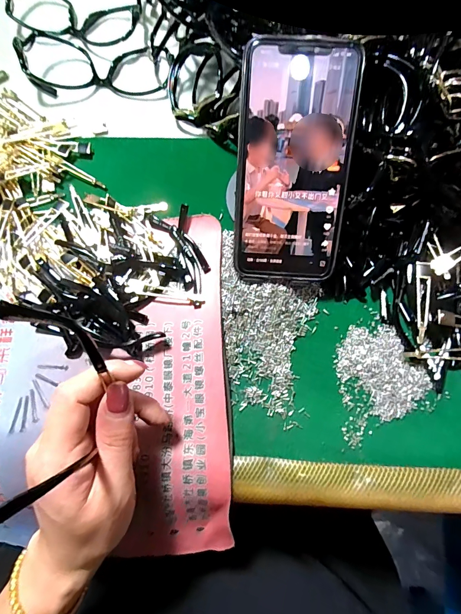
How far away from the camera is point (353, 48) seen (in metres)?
0.222

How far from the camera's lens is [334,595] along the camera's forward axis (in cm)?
32.6

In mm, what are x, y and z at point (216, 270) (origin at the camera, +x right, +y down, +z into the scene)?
(-12, -30, 287)

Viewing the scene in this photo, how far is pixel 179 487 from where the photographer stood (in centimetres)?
25.5

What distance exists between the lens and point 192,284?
288 mm

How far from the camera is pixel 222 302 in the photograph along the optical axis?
10.94 inches

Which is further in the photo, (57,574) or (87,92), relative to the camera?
(87,92)

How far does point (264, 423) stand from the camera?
26.6cm

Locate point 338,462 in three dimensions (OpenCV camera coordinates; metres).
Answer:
(0.081, 0.116, 0.258)

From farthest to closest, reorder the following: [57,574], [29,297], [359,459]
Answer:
[29,297], [359,459], [57,574]

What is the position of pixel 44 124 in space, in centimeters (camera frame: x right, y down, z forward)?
(-17.9, -17.5, 33.4)

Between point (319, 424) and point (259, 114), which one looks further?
point (319, 424)

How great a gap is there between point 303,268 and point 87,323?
17.9cm

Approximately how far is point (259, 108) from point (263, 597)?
39.8 cm

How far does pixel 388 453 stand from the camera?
260 millimetres

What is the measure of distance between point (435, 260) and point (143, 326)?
24.3 centimetres

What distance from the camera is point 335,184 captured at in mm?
249

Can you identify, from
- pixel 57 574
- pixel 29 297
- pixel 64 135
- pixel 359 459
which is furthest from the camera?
pixel 64 135

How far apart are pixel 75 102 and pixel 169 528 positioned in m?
0.408

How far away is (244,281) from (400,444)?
0.558ft

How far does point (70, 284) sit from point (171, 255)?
3.43 inches

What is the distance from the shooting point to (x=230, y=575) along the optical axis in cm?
31.5

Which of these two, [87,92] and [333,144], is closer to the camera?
[333,144]
